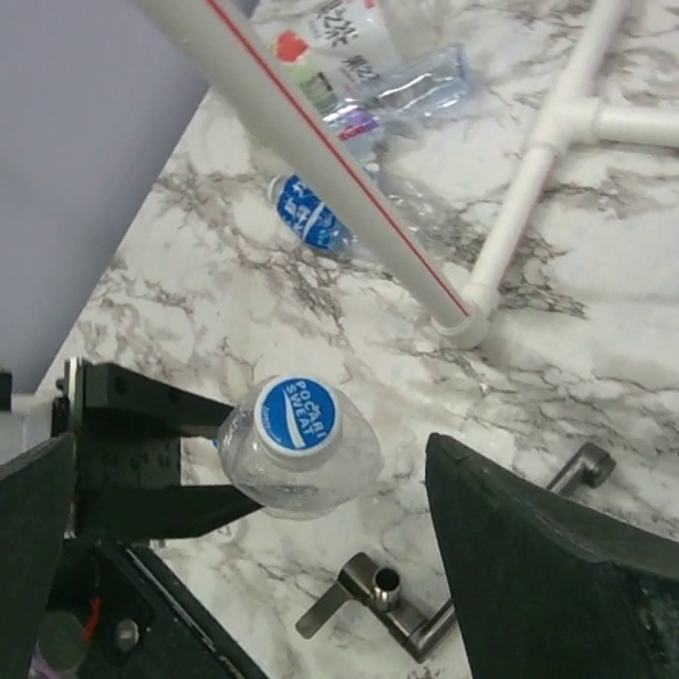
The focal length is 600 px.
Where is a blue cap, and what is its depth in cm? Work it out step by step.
Pixel: (298, 412)
Edge pixels: (254, 417), (340, 417)
Span in the image = 340 − 254 = 86 px
Actual span ≈ 2.8 cm
Depth = focal length × actual span ÷ span in the image = 600 × 2.8 ÷ 86 = 19.5 cm
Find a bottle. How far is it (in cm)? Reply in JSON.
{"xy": [298, 450], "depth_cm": 19.4}
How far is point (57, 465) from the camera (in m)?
0.137
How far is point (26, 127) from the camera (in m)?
0.682
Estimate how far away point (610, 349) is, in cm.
42.5
